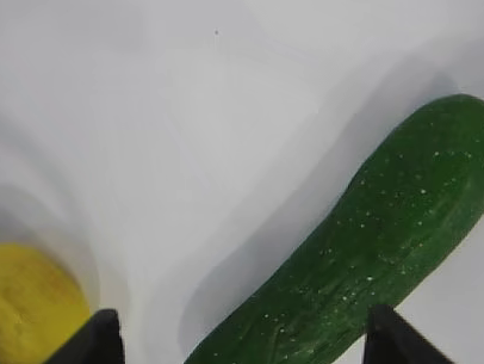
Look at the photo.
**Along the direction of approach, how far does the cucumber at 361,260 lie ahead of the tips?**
0.088 metres

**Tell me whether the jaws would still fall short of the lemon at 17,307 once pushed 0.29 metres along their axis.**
no

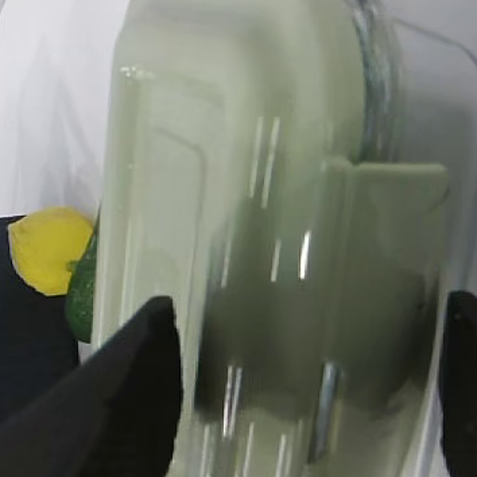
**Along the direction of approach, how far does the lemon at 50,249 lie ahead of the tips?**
0.233 metres

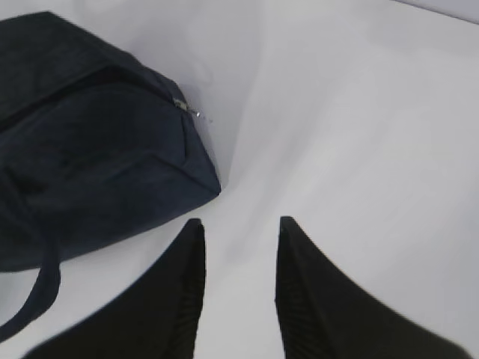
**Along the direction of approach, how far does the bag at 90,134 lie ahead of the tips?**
0.122 metres

